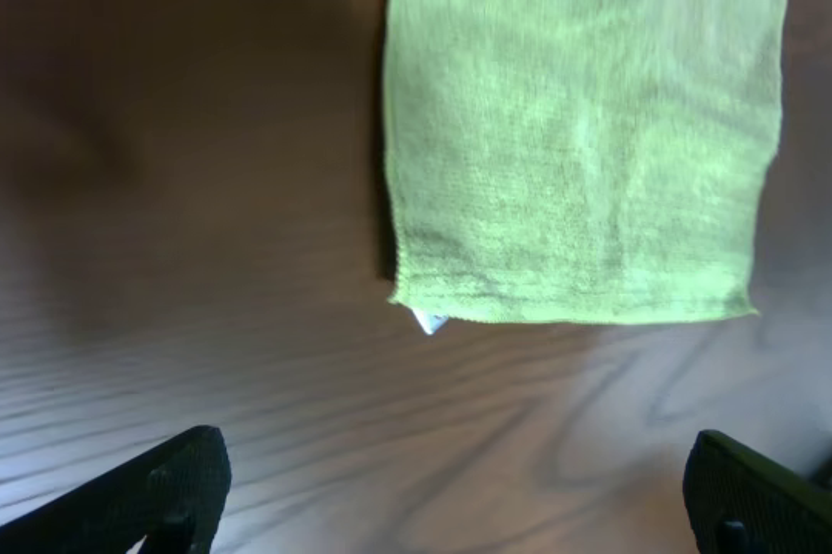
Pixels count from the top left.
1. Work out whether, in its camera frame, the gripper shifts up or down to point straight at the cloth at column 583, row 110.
up
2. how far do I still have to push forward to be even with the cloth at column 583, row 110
19.4 cm
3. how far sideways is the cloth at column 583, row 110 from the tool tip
6.7 cm right
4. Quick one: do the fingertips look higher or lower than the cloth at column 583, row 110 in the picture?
lower
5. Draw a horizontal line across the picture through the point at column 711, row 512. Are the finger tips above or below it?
above
